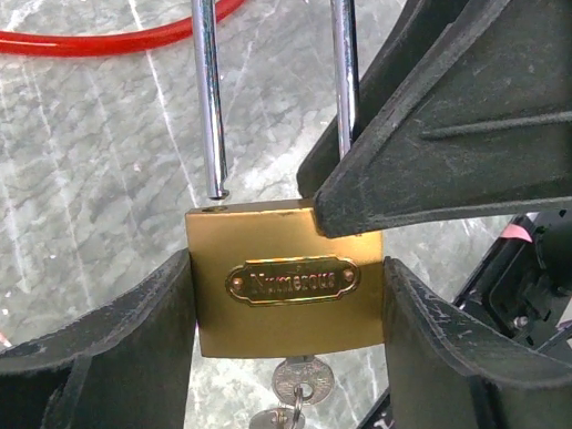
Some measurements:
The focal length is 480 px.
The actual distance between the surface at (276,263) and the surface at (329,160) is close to 4.2 cm.
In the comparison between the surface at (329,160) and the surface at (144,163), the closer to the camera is the surface at (329,160).
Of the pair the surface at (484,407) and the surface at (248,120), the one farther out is the surface at (248,120).
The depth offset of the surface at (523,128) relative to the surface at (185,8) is -24.8 cm.
